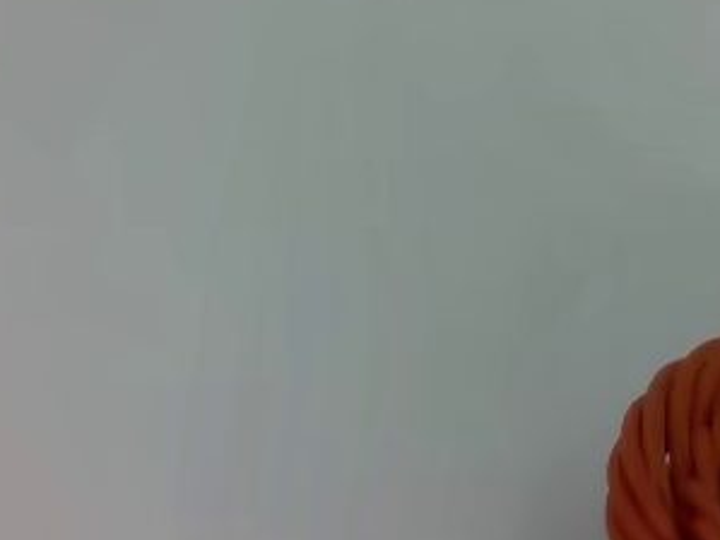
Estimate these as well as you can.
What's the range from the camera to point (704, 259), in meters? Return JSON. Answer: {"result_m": 0.353}
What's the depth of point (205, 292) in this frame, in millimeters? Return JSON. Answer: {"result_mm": 332}
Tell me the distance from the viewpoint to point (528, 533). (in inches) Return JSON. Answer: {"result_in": 11.8}
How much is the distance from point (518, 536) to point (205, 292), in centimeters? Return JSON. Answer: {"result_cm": 8.9}
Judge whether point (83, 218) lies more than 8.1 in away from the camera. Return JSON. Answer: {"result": true}
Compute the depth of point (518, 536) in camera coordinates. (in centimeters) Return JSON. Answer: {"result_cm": 29.9}
